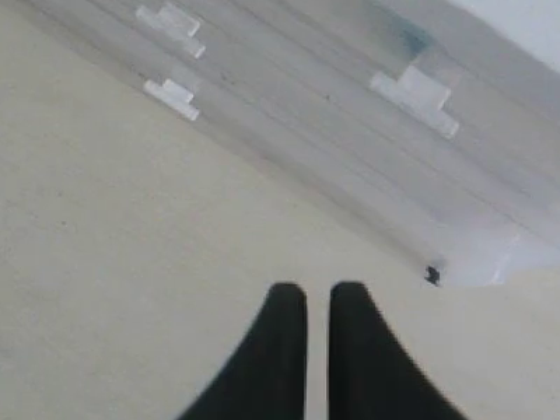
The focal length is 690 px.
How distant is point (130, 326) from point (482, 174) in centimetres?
20.3

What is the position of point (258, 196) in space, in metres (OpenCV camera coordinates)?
(-0.012, -0.007, 0.377)

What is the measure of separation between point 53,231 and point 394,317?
18.3 cm

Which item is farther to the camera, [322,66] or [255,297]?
[255,297]

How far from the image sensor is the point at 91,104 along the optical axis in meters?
0.374

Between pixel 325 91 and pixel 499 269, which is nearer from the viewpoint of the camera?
pixel 325 91

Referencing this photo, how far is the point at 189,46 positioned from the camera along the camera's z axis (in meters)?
0.272

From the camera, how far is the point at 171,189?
373 millimetres

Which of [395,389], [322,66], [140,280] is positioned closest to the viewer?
[395,389]

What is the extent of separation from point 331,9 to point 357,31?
0.011m

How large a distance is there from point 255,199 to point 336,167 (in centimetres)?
6.9

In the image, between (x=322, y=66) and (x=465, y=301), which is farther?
(x=465, y=301)

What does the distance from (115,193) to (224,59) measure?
12.5 centimetres

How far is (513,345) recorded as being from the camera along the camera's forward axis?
15.02 inches

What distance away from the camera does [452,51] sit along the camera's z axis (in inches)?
6.37

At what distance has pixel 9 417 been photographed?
1.152 feet

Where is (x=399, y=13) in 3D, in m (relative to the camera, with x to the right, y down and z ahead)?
(0.028, -0.047, 0.160)

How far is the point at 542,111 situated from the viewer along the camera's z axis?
0.163 metres

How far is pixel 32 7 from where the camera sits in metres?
0.373

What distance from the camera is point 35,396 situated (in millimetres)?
353

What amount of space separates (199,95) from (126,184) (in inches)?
2.73

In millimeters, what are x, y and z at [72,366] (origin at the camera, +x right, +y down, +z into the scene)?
(-101, 76, 357)

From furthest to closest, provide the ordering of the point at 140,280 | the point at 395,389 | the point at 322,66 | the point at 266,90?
the point at 140,280 → the point at 266,90 → the point at 322,66 → the point at 395,389
